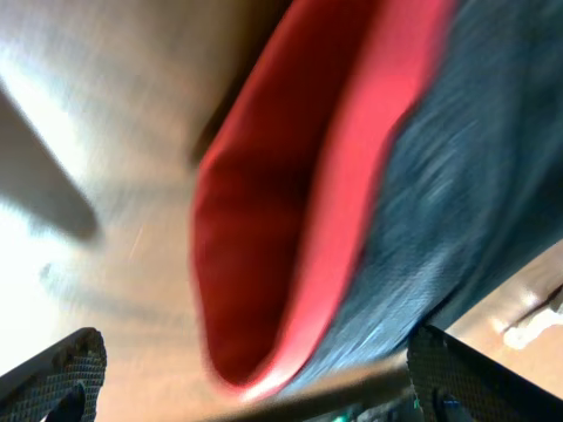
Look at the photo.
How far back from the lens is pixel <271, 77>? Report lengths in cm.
8.2 cm
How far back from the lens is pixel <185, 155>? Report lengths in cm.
9.4 cm
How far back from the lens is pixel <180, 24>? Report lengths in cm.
7.1 cm
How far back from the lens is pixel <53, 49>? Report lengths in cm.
6.4 cm
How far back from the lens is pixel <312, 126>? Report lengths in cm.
9.3 cm
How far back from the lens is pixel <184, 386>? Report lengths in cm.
19.5 cm
